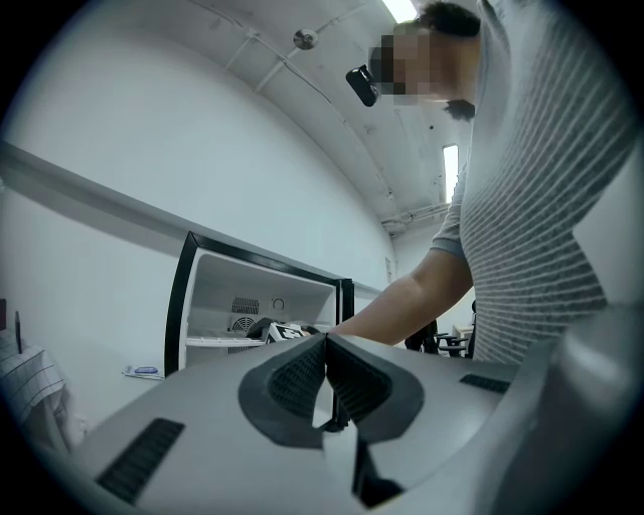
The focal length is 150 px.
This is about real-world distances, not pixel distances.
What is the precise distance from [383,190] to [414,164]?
71.3 centimetres

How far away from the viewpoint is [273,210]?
1.06m

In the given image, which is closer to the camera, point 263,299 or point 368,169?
point 263,299

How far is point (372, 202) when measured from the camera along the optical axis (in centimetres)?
288.3

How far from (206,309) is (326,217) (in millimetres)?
1422

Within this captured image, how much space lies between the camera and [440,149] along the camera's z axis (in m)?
1.79

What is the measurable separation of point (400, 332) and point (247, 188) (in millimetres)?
1108

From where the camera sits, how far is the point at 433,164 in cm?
206.8

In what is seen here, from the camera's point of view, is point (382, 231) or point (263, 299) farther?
point (382, 231)

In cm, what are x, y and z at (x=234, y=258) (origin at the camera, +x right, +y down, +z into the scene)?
(-16.1, 0.5, 25.8)

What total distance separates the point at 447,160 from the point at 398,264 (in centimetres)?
272.8

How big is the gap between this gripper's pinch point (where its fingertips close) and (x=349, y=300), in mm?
360

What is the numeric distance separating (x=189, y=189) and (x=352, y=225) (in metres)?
1.88

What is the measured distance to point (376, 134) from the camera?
1787 mm

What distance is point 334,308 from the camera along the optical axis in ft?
1.46

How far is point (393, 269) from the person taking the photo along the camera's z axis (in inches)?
139.83

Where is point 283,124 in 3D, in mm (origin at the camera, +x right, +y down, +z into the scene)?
(-430, -1458, 1341)

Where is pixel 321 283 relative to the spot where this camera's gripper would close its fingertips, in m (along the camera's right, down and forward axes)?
(-0.010, 0.027, 0.322)

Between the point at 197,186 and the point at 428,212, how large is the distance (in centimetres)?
391.2

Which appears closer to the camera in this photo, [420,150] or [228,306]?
[228,306]

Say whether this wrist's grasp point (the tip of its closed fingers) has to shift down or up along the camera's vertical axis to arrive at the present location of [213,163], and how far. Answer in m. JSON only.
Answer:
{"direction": "up", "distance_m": 0.629}

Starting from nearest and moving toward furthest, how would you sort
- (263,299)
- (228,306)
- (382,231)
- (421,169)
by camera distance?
(228,306), (263,299), (421,169), (382,231)

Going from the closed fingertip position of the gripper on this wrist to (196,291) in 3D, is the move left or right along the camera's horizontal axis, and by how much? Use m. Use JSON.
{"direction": "left", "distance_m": 0.352}

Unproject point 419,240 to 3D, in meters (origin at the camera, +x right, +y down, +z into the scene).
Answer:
(2.512, -0.378, 3.530)

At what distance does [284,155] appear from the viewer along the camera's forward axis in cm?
126.8

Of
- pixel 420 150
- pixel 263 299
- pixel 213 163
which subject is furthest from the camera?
pixel 420 150

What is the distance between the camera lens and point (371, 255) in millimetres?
2477
